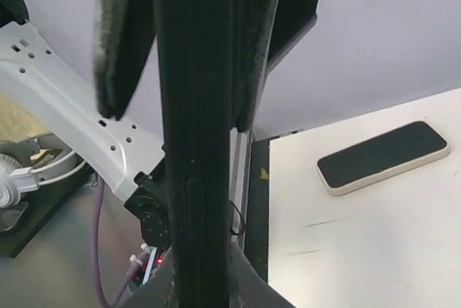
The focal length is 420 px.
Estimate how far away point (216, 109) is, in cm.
7.2
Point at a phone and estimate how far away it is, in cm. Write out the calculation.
Position in the image: (412, 145)
Opposite edges: (322, 179), (439, 135)
Size in the image = √((439 - 322)² + (179 - 135)²) = 125 px
Actual size ≈ 14.7 cm
Distance from the camera = focal length × actual size / size in the image = 420 × 14.7 / 125 = 49.4 cm
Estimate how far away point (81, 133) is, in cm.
40.0
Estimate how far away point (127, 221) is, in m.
0.66
